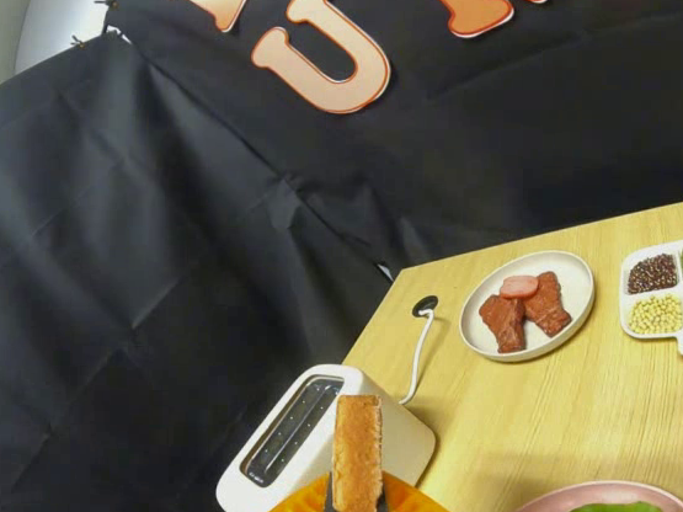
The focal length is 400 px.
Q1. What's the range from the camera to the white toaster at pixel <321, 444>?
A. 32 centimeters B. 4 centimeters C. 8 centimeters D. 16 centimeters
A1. A

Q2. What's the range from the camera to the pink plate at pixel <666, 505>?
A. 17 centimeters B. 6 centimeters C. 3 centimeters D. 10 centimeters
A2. A

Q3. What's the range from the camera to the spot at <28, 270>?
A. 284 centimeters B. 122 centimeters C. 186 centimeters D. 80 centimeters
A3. D

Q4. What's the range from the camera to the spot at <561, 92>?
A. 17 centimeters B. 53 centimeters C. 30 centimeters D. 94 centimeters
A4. B

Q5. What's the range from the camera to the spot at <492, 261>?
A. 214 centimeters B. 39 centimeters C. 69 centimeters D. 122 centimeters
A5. C

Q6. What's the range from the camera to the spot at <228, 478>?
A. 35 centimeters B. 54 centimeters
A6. A

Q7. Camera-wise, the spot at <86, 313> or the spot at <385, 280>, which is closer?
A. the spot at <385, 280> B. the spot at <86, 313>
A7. B

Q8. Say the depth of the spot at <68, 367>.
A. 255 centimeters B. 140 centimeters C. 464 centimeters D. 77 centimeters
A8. D

